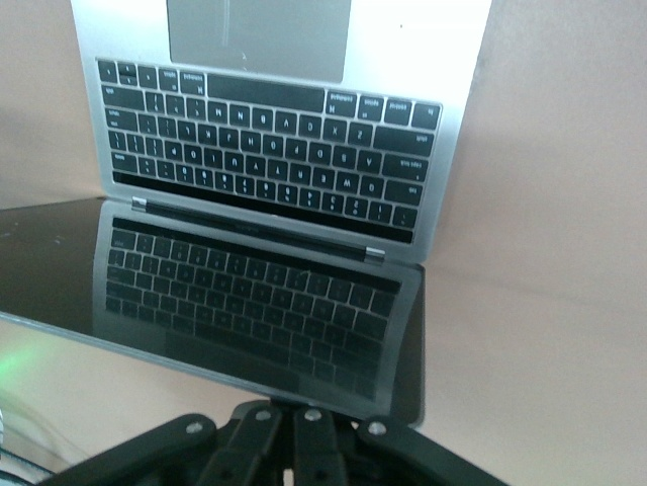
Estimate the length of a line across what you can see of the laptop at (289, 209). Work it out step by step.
Physical size ≈ 27.8 cm
Endpoints: (102, 209), (440, 209)
Apparent size = 440 - 102 = 338 px
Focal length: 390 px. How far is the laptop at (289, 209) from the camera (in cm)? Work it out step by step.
Distance from the camera = focal length * physical size / apparent size = 390 * 27.8 / 338 = 32.1 cm
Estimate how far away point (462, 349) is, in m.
0.338
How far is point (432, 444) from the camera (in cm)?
10.3
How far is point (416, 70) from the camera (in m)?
0.252
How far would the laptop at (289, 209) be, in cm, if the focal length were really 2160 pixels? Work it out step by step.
Distance from the camera = focal length * physical size / apparent size = 2160 * 27.8 / 338 = 177.7 cm
